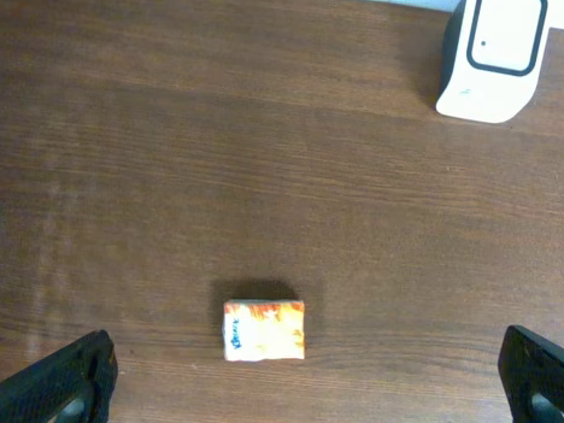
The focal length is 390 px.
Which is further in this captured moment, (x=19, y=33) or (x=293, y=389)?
(x=19, y=33)

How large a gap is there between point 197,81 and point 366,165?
21.1 centimetres

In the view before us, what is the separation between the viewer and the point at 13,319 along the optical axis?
0.389m

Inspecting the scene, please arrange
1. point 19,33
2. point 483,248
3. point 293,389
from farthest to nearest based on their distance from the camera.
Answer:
1. point 19,33
2. point 483,248
3. point 293,389

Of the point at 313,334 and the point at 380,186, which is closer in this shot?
the point at 313,334

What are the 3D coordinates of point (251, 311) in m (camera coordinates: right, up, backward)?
(-0.028, -0.092, -0.364)

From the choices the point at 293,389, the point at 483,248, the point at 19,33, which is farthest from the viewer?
the point at 19,33

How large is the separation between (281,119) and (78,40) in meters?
0.242

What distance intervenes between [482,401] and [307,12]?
0.470m

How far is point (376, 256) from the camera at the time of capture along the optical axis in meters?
0.407

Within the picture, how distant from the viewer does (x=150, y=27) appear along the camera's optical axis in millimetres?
456

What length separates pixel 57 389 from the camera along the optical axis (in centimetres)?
8.0

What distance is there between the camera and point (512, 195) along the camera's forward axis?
1.387 feet

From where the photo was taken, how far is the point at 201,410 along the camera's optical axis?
374 millimetres

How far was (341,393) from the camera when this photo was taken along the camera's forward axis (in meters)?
0.378

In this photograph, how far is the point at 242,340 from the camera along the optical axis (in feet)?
1.185

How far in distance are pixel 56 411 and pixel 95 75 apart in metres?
0.438

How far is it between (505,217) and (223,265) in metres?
0.312

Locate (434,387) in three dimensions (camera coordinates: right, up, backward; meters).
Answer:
(0.153, -0.177, -0.380)

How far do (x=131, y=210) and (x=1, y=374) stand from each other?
18.8 cm

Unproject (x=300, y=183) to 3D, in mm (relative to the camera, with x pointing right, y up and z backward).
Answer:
(21, 30, -421)

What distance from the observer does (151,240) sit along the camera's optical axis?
406mm

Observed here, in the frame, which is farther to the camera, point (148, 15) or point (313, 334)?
point (148, 15)
